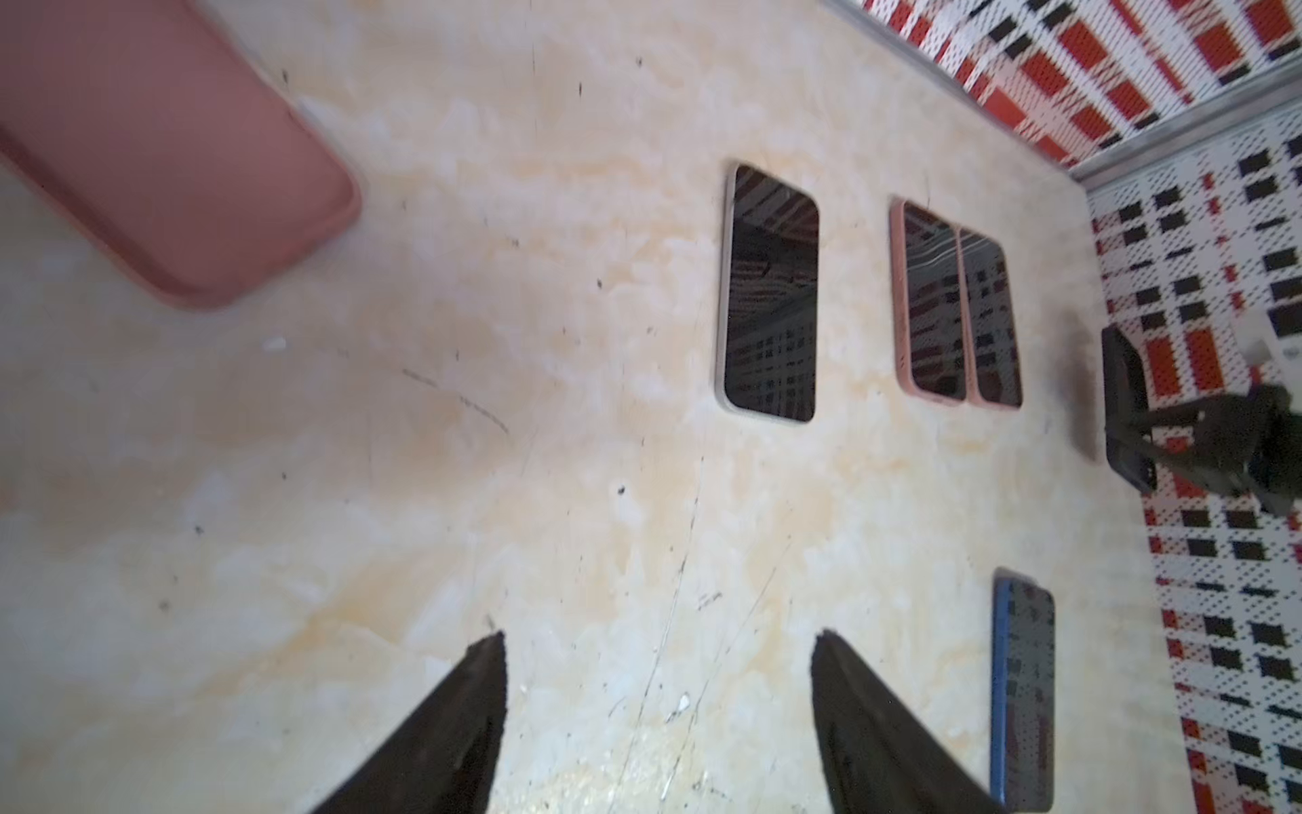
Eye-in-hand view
With the phone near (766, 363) as the goal, is the required motion of the pink case near (146, 131) to the left or to the right in the image?
A) right
B) left
Answer: A)
which direction in depth does the phone travel to get to the pink case near (146, 131): farther from the camera or closer to it?
A) farther
B) closer
Answer: B)
Assuming the phone stays put, should the pink case near (146, 131) be carried down or up in the picture to reach it?
A) up
B) down
Answer: B)
